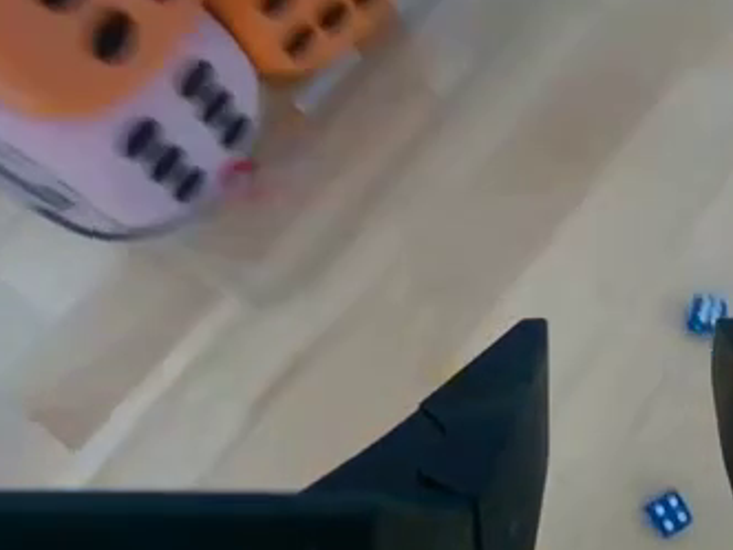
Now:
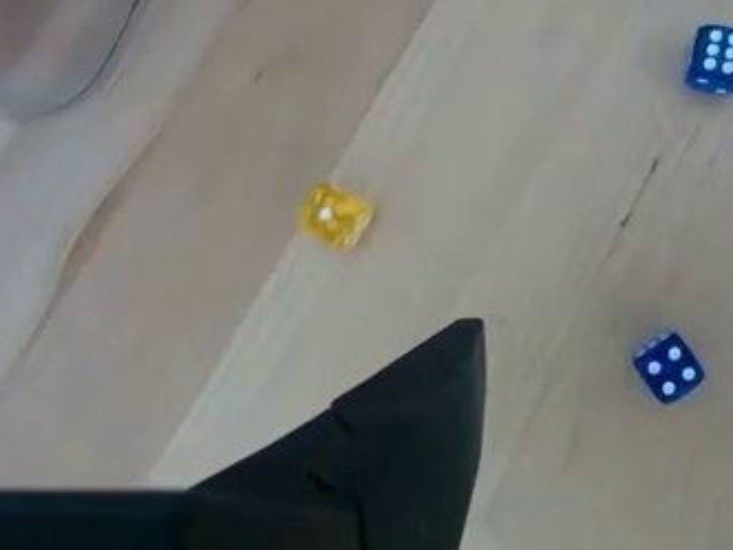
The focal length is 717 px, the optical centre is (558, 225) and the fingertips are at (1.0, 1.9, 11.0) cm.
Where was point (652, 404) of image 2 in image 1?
[658, 537]
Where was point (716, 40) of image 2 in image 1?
[705, 301]
